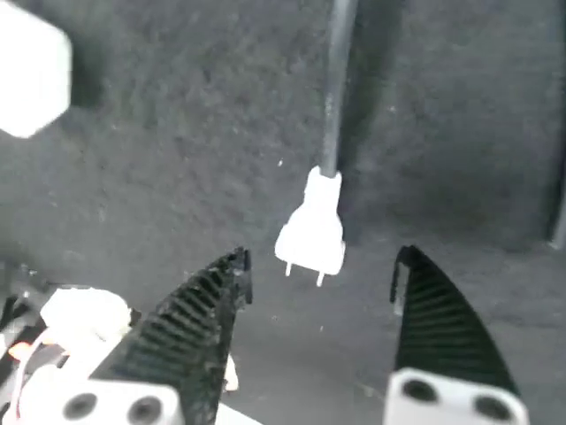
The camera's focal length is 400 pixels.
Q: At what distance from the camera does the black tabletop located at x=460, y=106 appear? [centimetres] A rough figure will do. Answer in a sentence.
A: The distance from the camera to the black tabletop located at x=460, y=106 is 10 cm.
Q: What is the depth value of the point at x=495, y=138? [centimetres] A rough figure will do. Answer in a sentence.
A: The point at x=495, y=138 lies at roughly 11 cm from the camera.
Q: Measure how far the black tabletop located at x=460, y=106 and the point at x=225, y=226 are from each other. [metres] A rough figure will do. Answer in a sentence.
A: A string stretched from the black tabletop located at x=460, y=106 to the point at x=225, y=226 would measure 0.09 m.
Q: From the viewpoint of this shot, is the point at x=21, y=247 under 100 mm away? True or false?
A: False.
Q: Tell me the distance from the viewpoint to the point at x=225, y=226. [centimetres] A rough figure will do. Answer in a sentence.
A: The camera sees the point at x=225, y=226 at a depth of 16 cm.
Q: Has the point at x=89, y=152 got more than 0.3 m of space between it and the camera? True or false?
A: False.
